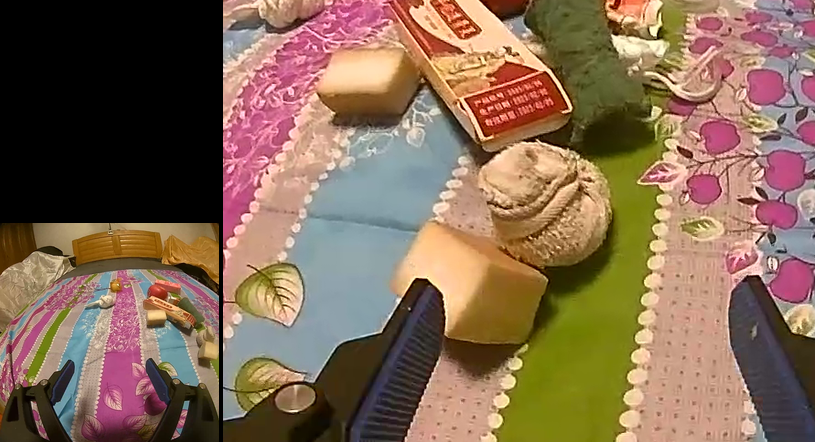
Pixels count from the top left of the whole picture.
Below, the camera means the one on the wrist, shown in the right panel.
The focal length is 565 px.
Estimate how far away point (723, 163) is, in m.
0.276
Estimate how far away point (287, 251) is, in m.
0.259
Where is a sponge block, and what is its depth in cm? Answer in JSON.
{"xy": [473, 282], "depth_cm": 19.1}
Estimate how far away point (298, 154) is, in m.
0.307
